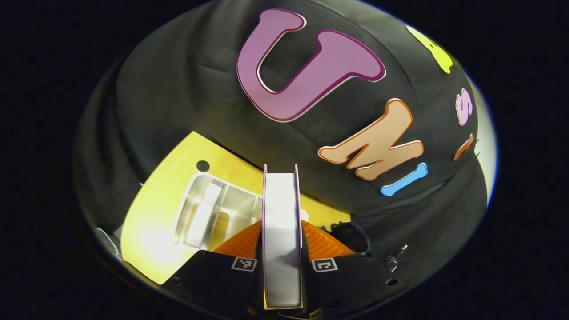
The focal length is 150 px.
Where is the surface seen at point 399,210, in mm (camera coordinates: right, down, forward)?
(799, 378, 686)

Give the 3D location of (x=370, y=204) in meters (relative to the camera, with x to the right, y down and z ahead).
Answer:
(0.507, 0.277, 0.684)

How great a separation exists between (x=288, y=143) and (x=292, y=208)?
31.2 centimetres

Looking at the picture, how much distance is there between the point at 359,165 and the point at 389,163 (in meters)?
0.120

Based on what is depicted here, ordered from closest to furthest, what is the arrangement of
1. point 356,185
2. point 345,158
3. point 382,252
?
point 345,158 < point 356,185 < point 382,252

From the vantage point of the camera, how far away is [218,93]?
30.3cm

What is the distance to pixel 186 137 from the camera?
47.0 centimetres

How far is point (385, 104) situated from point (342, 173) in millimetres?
308

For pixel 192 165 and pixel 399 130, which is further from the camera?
pixel 192 165

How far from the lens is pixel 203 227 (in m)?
0.183

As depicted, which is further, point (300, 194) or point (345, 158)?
point (300, 194)

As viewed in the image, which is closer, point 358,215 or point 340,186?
point 340,186

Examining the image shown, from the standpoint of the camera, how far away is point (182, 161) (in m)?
0.425

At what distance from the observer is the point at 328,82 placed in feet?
0.570

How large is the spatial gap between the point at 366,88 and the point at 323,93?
0.142 metres

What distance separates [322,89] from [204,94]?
0.310m

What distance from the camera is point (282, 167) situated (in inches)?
20.33

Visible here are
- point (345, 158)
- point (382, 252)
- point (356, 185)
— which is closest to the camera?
point (345, 158)

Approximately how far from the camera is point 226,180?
0.502 meters

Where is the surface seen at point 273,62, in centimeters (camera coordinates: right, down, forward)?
(-2.2, -23.5, 22.4)

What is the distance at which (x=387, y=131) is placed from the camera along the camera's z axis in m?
0.299

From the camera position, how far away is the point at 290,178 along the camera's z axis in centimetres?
13.9

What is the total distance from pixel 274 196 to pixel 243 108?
12.07 inches
